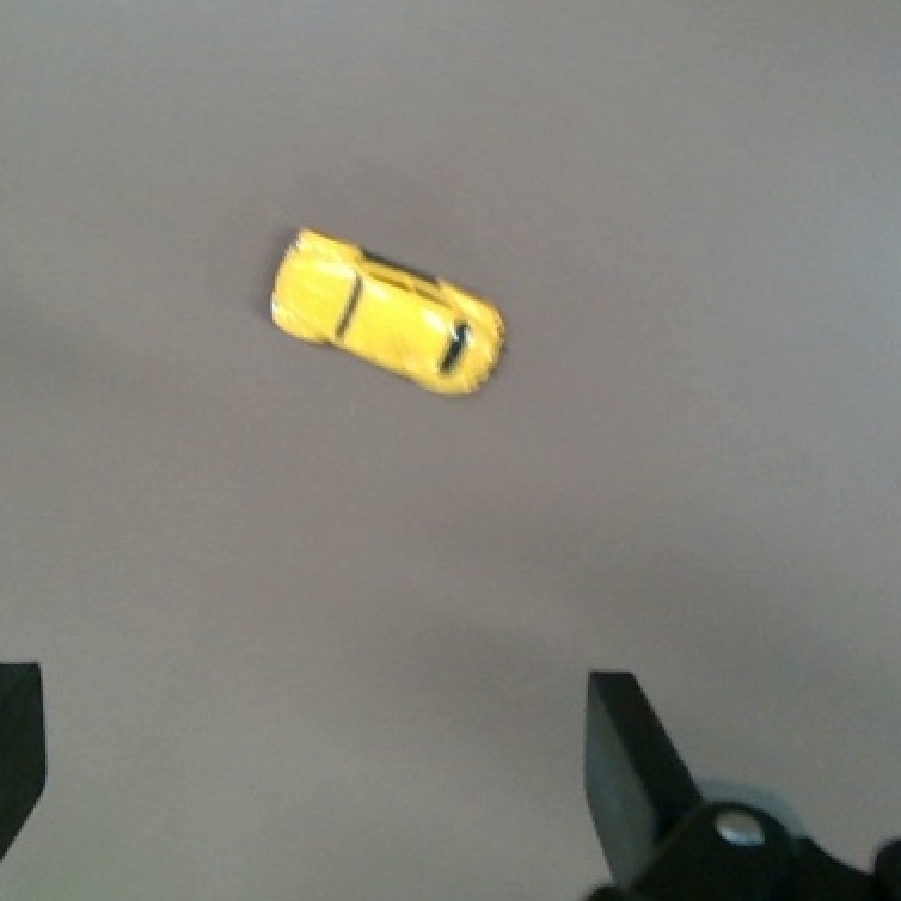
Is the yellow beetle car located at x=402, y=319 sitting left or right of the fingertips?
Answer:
right
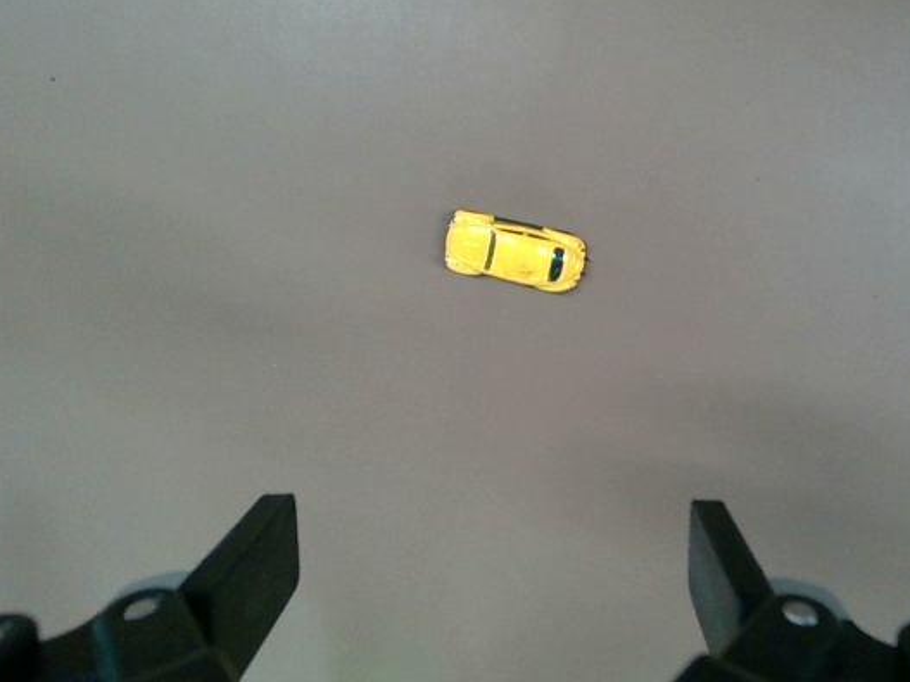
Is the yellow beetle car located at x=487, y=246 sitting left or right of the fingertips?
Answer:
left
